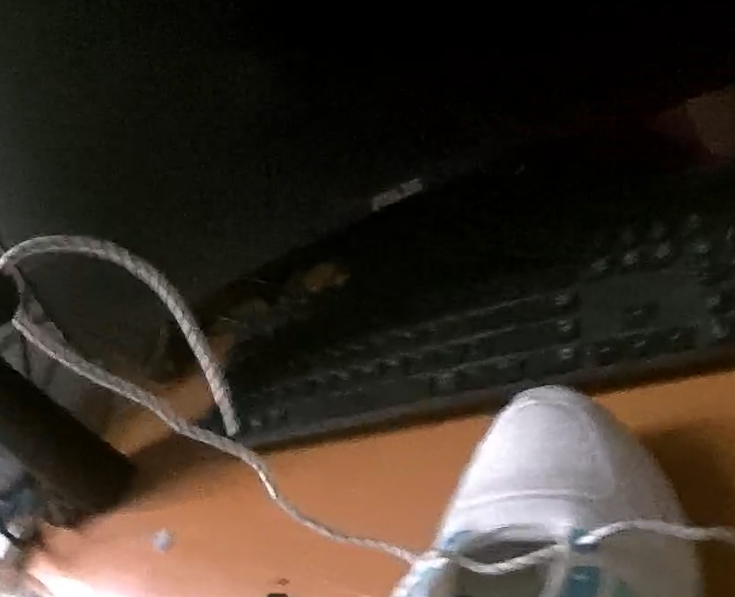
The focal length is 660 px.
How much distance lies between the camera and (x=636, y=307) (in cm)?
33.4

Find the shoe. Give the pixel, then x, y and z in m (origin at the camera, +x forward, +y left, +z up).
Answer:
(561,482), at (0.238, -0.073, -0.067)

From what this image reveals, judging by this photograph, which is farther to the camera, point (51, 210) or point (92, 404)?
point (92, 404)

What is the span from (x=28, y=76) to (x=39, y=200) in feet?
0.288

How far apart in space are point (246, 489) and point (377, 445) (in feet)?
0.356

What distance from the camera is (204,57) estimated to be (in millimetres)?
334

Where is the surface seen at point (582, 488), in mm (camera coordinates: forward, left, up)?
(233, -80, -68)

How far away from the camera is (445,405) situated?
0.375 metres

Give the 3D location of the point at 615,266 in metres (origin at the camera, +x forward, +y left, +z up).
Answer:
(0.359, -0.137, 0.022)

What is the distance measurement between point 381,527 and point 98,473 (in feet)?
0.973

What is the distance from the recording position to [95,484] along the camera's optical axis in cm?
52.7

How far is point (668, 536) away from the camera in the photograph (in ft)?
0.734

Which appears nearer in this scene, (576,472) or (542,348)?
(576,472)

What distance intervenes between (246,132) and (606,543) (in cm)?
26.8

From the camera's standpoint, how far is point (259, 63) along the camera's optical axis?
12.97 inches

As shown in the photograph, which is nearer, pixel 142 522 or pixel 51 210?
pixel 51 210

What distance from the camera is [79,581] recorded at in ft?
1.612

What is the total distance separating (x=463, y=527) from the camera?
241mm
